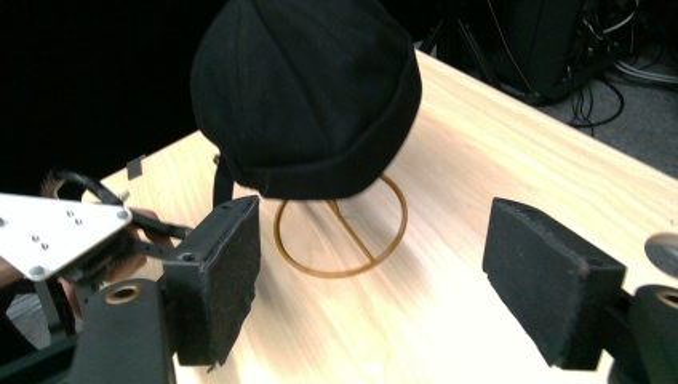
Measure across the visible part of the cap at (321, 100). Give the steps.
Real span ≈ 15.8 cm
Edges: (192, 100), (419, 100)
Span in pixels = 419 − 192 = 227 px
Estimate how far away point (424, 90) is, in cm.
54.2
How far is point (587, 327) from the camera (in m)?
0.068
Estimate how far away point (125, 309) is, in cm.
5.8
